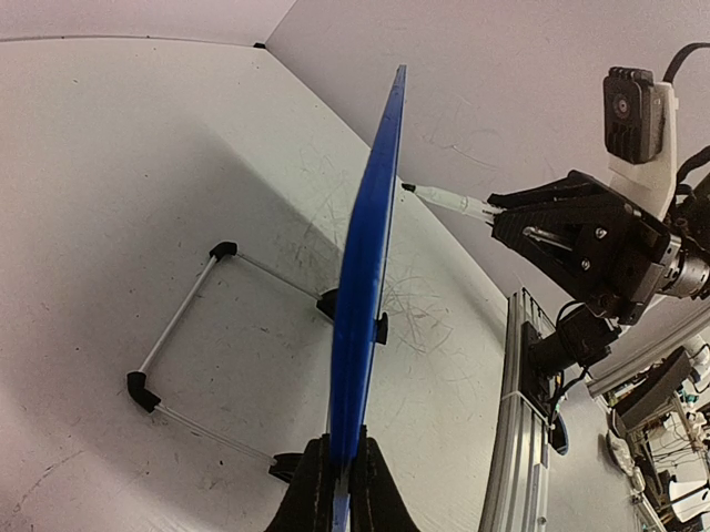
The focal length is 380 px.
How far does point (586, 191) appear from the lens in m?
0.200

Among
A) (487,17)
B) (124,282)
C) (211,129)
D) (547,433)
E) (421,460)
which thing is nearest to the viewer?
(124,282)

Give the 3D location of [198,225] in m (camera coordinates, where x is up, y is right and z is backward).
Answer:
(0.028, -0.125, -0.304)

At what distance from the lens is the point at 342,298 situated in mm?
63

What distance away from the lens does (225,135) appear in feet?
1.355

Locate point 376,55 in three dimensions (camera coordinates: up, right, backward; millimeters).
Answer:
(385, 59, -645)

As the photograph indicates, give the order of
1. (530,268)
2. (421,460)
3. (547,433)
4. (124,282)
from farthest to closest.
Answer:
(530,268), (547,433), (421,460), (124,282)

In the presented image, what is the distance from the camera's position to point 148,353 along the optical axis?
0.693ft

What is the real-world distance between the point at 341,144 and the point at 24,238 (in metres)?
0.505

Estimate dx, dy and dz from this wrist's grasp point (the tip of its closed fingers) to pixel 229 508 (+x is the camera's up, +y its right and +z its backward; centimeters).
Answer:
(-9.5, -6.9, -8.8)

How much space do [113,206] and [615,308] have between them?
1.165ft

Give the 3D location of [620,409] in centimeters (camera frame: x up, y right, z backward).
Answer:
(-45.4, 83.0, -86.7)

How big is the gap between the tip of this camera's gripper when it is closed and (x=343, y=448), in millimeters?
21

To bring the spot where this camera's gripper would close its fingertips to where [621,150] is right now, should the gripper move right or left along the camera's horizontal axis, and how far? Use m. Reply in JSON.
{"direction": "right", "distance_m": 0.163}

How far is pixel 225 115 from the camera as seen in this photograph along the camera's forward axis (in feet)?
1.439

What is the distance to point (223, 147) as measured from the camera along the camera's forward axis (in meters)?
0.395

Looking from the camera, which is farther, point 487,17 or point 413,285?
point 487,17

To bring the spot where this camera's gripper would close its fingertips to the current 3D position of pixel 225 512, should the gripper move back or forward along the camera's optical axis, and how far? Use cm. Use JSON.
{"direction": "forward", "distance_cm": 8.5}

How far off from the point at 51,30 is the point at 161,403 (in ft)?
1.555

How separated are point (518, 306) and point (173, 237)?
597mm

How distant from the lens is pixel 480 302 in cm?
59.1

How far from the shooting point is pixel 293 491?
0.217 feet

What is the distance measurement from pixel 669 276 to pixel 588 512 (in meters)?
0.463

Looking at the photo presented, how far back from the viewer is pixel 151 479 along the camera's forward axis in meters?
0.165

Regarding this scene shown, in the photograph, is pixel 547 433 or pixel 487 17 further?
pixel 487 17

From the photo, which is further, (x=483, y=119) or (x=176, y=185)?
(x=483, y=119)

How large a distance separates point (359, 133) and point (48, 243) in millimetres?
610
